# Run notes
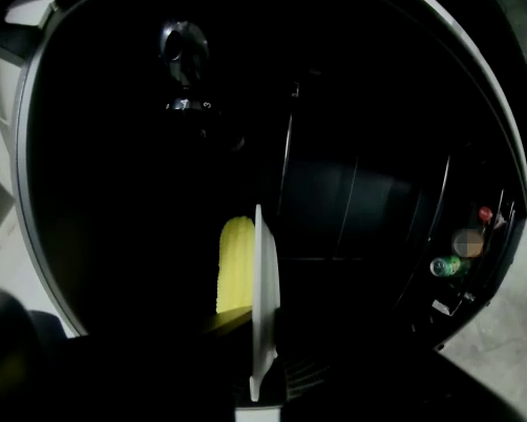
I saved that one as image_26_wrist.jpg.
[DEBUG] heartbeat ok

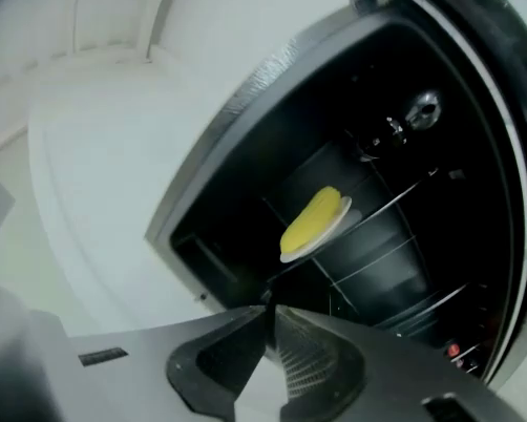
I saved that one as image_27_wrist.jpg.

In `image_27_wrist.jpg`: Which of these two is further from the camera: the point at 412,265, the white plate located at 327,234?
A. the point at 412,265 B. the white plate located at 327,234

A. the point at 412,265

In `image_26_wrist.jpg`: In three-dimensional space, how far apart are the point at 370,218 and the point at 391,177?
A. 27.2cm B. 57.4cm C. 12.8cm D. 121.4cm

C. 12.8cm

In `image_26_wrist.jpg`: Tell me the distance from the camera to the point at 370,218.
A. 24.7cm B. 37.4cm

B. 37.4cm

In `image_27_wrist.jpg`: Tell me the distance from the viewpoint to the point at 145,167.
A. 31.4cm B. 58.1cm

B. 58.1cm

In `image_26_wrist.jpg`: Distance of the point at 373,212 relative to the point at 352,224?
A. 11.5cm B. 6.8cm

B. 6.8cm

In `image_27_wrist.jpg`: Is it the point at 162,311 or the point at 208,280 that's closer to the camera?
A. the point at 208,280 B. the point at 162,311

A. the point at 208,280

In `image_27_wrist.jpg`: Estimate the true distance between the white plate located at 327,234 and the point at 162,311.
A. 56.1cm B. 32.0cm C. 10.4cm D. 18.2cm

A. 56.1cm

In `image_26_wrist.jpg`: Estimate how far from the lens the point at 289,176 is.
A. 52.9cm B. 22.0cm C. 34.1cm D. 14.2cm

C. 34.1cm

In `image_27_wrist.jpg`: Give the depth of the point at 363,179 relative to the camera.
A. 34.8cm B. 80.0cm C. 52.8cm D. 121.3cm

A. 34.8cm

